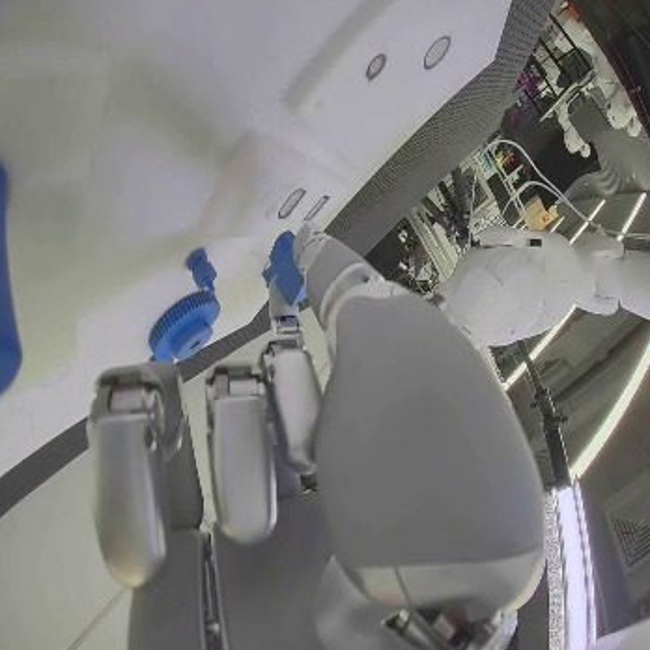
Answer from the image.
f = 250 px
Figure out the depth difference between the point at 548,434 and the closer point at 296,183
Give it in inches. Answer in a sentence.
=> The camera's distance to the point at 548,434 is greater than its distance to the point at 296,183 by 12.1 inches.
Of the two, the point at 322,200 and the point at 286,208, which is closest to the camera? Answer in a sentence.
=> Comparing how far the point at 322,200 and the point at 286,208 are from the camera, the nearer is the point at 286,208.
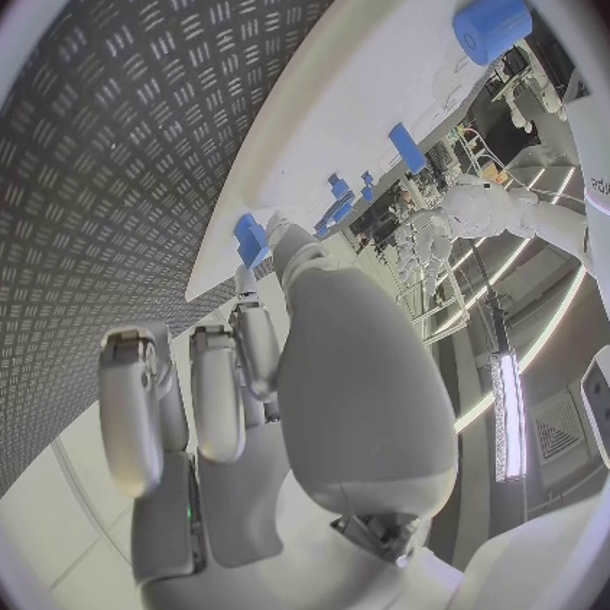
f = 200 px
Figure out the depth difference between the point at 125,315 and the closer point at 161,213
Give it in inches. Answer in a sentence.
=> The camera's distance to the point at 125,315 is greater than its distance to the point at 161,213 by 1.1 inches.
Of the two, the point at 140,292 and the point at 334,122, which is closest to the camera? Answer in a sentence.
=> Comparing how far the point at 140,292 and the point at 334,122 are from the camera, the nearer is the point at 334,122.
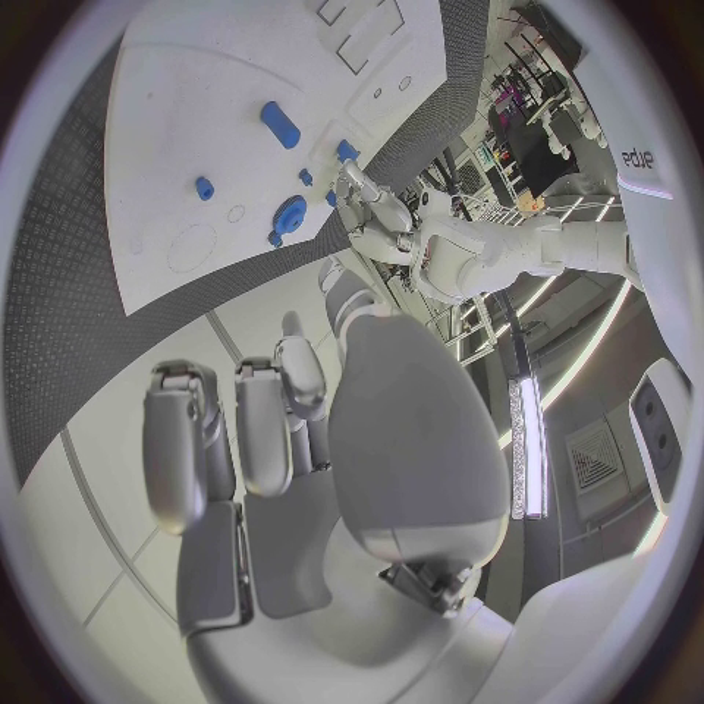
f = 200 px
Figure out the depth difference between the point at 345,150 and the closer point at 192,223
Give it in inches. Answer in a sentence.
=> The camera's distance to the point at 345,150 is greater than its distance to the point at 192,223 by 2.4 inches.
Of the two, the point at 424,162 and the point at 489,390, which is closest to the camera? Answer in a sentence.
=> Comparing how far the point at 424,162 and the point at 489,390 are from the camera, the nearer is the point at 424,162.
